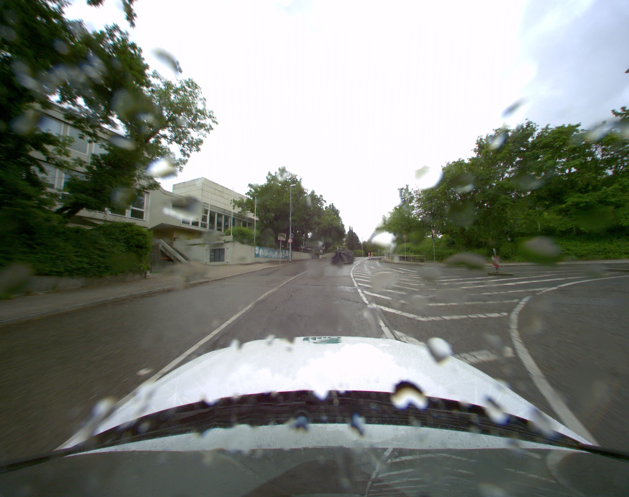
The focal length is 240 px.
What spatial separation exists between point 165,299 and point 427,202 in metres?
35.8

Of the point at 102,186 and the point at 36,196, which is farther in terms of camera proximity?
the point at 102,186

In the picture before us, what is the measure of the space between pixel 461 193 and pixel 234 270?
22.5 metres

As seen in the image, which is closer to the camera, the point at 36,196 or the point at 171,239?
the point at 36,196

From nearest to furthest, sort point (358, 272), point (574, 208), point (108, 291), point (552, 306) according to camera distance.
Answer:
point (552, 306)
point (108, 291)
point (358, 272)
point (574, 208)

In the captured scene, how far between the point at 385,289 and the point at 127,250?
40.7ft

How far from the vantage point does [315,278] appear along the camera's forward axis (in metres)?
12.7

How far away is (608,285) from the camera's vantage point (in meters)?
7.67

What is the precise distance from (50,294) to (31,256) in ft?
4.58

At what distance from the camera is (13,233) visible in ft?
25.6

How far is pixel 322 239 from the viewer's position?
64200 mm

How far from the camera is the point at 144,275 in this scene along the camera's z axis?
1218 centimetres

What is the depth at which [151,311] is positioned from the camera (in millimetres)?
5906

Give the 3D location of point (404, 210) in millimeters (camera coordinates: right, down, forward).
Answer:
(16535, -6926, 45543)

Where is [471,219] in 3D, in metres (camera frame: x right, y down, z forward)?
(16.49, -2.98, 25.48)

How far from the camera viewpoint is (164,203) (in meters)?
29.5

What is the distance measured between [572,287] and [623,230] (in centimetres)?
2104

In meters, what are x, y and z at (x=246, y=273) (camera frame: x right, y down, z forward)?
(-5.08, 1.83, 16.46)

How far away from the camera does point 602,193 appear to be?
18.3 meters

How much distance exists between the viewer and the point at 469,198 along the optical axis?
23.7m

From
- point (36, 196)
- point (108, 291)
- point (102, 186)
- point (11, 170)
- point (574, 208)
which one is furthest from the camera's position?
point (574, 208)

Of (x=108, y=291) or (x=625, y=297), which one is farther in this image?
(x=108, y=291)

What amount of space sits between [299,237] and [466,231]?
28.2 m
